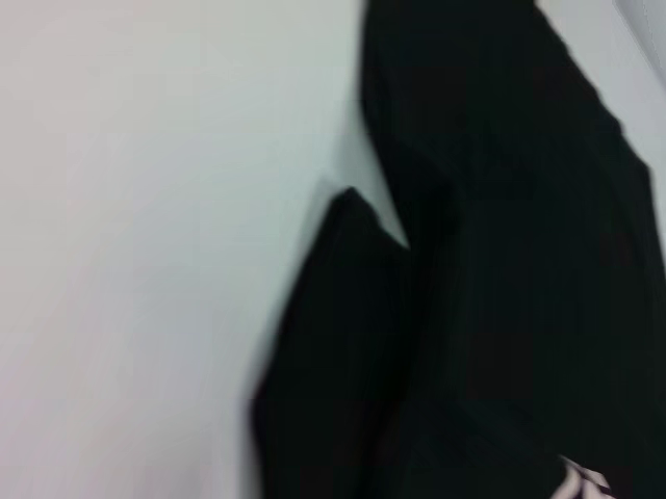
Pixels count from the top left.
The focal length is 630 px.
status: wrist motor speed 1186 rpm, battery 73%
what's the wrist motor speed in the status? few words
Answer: 1186 rpm
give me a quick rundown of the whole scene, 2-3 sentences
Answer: The view is blurry, with a pale, plain surface filling most of the left side. A large black, soft-looking shape, possibly fabric, runs down the middle and right. There's a small patch of white marking on the black near the bottom right.
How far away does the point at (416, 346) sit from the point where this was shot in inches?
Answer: 11.6 in
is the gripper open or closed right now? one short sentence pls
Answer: I can't tell from this view, as no gripper jaws can be clearly made out.
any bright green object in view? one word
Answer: No
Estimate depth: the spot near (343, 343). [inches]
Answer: 10.3 in
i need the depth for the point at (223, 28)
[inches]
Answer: 10.4 in
